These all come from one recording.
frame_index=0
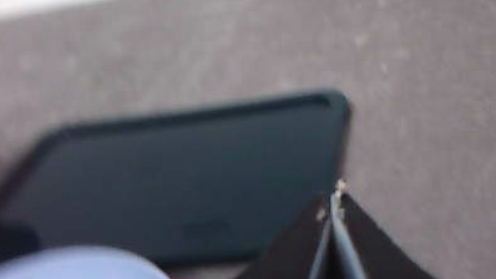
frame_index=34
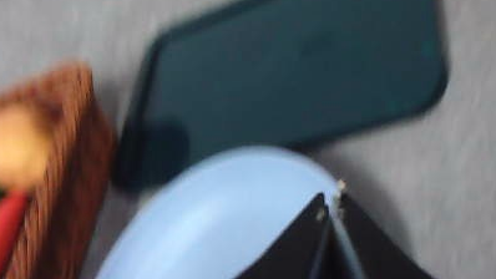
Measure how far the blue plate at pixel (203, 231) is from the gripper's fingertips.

about 24.0 centimetres

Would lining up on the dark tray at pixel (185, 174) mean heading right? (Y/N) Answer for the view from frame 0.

N

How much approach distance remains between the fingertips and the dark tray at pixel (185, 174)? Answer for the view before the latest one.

about 23.6 centimetres

